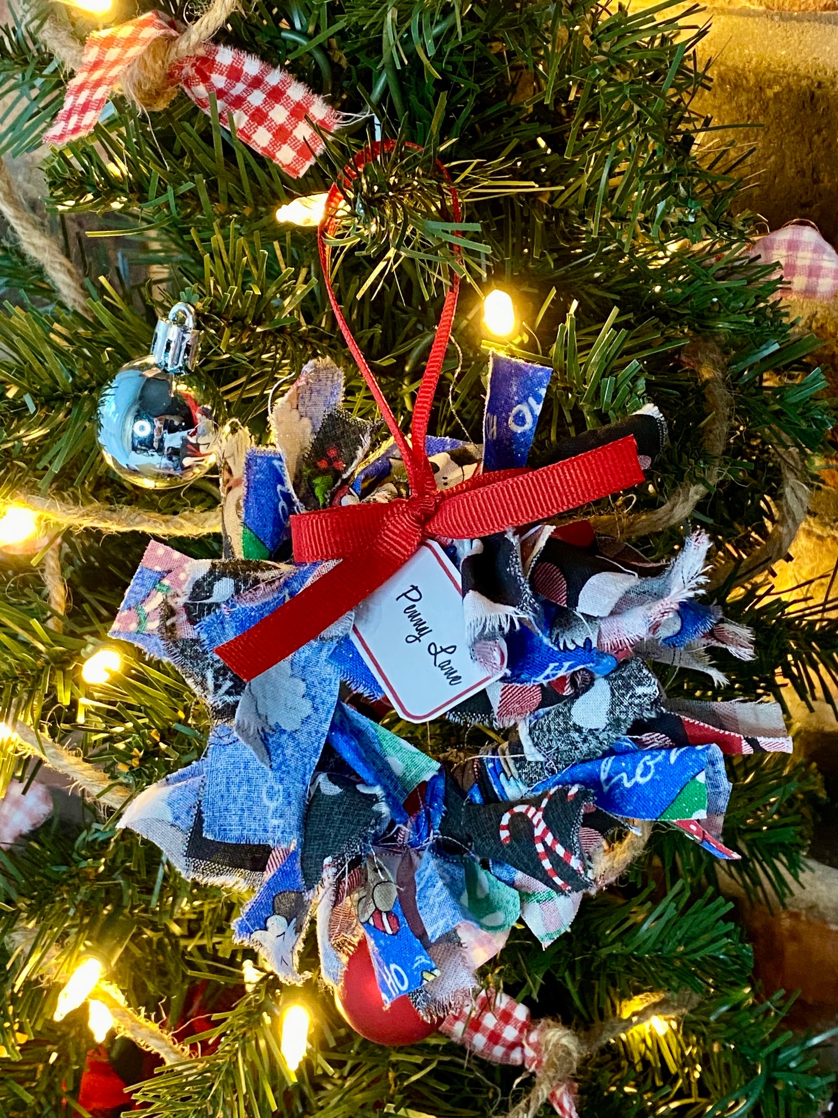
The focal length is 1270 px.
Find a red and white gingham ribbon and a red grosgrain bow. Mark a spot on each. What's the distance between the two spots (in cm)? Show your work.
Red and white gingham ribbon: at (205, 76), depth ~ 28.1 cm
Red grosgrain bow: at (426, 503), depth ~ 26.4 cm
Gap in the image plane ~ 10.7 cm
Depth gap = 28.1 - 26.4 = 1.7 cm
Total distance = sqrt(gap in the image plane**2 + depth gap**2) = sqrt(10.7**2 + 1.7**2) = 10.8 cm
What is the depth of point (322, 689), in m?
0.275
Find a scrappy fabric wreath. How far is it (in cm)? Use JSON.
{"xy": [528, 648], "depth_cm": 26.6}
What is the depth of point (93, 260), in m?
0.358
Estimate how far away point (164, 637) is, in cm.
27.7
